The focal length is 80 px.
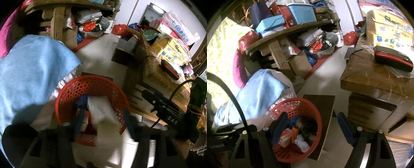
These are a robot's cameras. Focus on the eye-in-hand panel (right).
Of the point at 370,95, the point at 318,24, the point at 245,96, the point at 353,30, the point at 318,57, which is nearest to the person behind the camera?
the point at 370,95

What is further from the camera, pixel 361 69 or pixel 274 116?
pixel 274 116

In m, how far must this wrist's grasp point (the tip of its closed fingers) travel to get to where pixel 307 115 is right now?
0.210

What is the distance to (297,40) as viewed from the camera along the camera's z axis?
963 millimetres

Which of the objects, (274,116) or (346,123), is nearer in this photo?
(346,123)

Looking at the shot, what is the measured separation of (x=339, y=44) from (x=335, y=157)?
183.3cm

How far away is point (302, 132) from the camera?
252 millimetres

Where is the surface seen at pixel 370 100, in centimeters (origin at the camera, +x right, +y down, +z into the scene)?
(17.4, 2.8, 18.8)

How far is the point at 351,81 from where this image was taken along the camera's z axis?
136mm

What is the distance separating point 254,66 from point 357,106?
143.5 centimetres

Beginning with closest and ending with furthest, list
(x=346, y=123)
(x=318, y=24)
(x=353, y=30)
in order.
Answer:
(x=346, y=123) → (x=318, y=24) → (x=353, y=30)

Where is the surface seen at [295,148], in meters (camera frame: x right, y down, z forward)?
(-0.064, 0.218, 0.241)

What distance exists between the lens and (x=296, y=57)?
2.833 ft

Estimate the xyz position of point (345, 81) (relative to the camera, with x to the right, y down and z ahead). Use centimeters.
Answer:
(6.5, -1.9, 14.5)

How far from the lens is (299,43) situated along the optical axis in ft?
3.308

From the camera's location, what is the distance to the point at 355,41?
4.154 feet

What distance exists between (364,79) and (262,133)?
17.6cm

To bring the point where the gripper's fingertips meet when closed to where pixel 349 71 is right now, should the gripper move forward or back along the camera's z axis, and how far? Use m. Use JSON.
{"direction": "forward", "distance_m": 0.022}

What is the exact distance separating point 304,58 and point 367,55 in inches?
35.51

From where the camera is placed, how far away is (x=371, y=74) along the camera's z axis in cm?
12.4

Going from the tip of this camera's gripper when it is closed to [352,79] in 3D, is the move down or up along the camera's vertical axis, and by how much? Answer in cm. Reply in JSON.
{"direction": "up", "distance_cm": 5.9}

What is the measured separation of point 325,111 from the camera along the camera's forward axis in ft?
1.216

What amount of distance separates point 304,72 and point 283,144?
905 millimetres

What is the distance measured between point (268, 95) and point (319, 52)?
1.060 meters

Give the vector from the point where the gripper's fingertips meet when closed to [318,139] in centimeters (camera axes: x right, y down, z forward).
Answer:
(1.7, 8.5, 4.6)

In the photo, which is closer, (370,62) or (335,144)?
(370,62)

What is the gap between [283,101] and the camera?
315 millimetres
